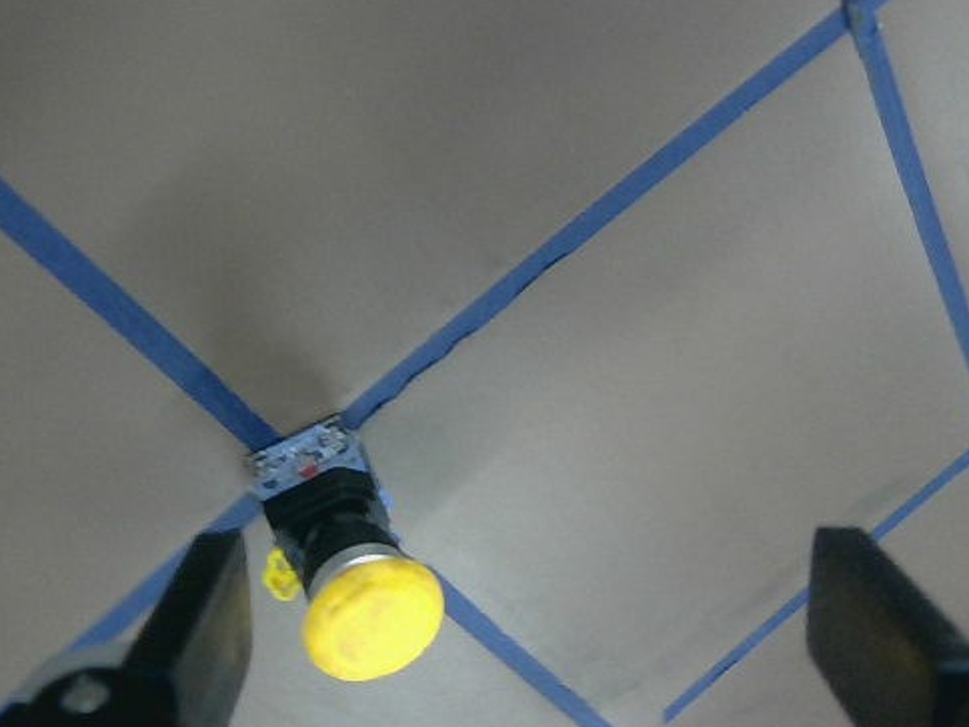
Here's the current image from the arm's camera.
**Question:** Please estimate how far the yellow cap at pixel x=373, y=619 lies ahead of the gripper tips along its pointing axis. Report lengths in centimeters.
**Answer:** 6.8

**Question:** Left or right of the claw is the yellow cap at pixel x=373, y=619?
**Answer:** left

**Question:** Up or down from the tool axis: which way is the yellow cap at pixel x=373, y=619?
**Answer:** down

